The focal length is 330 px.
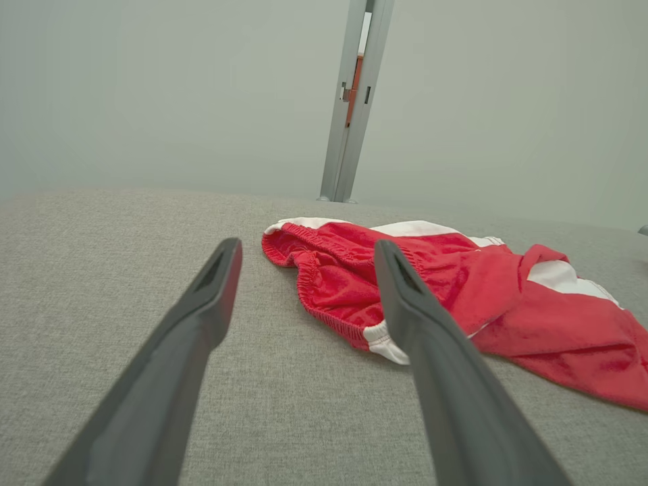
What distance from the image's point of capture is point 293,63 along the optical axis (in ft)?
2.109

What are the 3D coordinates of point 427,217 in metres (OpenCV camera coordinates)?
(0.149, -0.038, 0.488)

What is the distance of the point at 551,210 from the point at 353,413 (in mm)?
955

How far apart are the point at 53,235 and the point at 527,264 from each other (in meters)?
0.440

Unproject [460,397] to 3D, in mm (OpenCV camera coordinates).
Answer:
(25, 29, 63)

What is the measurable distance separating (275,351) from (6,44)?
788mm

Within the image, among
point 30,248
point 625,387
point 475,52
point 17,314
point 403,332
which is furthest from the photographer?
point 475,52

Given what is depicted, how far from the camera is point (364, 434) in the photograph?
201mm

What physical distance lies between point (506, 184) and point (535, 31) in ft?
1.118

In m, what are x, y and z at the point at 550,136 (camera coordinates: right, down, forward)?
(0.540, -0.255, 0.810)

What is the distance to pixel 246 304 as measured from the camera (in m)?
0.266

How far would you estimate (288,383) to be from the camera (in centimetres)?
21.6

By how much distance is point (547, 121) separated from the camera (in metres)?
0.787

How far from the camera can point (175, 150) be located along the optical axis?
0.693 meters

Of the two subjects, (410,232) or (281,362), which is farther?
(410,232)

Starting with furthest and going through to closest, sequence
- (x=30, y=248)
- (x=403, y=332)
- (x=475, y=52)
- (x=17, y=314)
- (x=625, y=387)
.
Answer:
1. (x=475, y=52)
2. (x=30, y=248)
3. (x=625, y=387)
4. (x=17, y=314)
5. (x=403, y=332)

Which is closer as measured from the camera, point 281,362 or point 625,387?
point 281,362

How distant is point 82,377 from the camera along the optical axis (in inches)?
7.63

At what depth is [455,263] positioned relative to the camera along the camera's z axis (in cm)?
26.1

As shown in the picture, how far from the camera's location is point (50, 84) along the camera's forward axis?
58.5 cm

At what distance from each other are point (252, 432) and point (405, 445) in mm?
90

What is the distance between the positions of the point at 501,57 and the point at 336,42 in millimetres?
352

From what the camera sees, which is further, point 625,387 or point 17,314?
point 625,387
